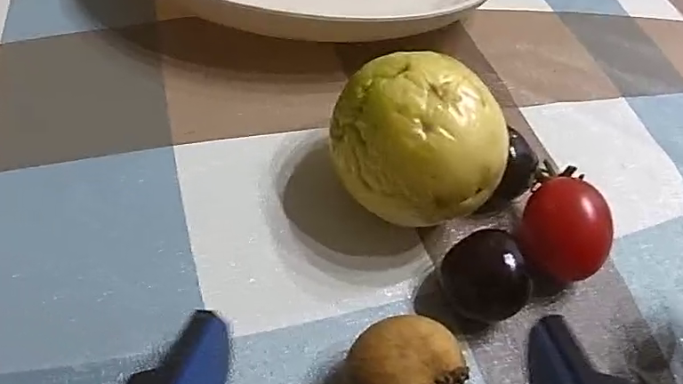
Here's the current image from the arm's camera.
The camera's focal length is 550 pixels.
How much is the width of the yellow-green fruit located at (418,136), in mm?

46 mm, roughly.

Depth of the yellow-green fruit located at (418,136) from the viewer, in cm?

12.9 cm.

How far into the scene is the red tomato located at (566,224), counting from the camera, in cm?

I'd estimate 14.6 cm.

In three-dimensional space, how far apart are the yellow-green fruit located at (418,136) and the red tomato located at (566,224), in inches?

I get 2.0 in.

